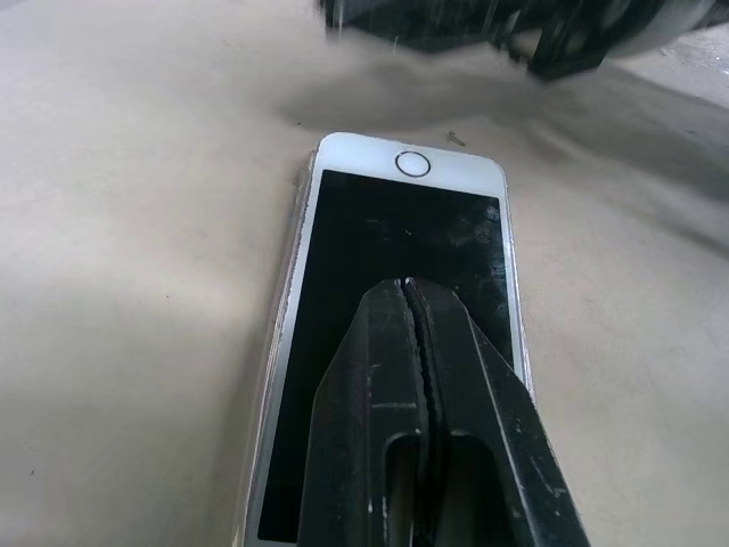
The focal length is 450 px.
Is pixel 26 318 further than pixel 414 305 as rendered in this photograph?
Yes

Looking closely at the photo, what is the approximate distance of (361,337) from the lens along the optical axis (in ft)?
0.231

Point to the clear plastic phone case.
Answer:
(280,301)

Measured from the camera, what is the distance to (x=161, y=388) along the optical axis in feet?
0.326

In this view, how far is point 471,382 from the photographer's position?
63 millimetres

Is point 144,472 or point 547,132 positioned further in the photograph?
point 547,132

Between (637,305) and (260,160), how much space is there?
0.123m

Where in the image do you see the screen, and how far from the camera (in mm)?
[401, 237], 118 mm

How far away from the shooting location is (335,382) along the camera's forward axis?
65 mm

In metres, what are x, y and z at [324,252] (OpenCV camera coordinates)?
(-0.010, -0.006, 0.112)

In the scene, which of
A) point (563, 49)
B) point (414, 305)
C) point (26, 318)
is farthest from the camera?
point (563, 49)

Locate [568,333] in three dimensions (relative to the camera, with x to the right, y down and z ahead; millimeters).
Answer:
(57, 16, 125)

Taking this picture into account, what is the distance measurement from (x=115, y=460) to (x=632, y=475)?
4.54 inches

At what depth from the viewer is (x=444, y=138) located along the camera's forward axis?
0.528 feet

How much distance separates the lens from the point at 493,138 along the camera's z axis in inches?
6.51

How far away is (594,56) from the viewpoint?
0.143 metres

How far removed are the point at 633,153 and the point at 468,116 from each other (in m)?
0.068

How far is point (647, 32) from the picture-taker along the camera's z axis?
0.136m

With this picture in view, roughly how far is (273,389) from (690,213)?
0.158 metres
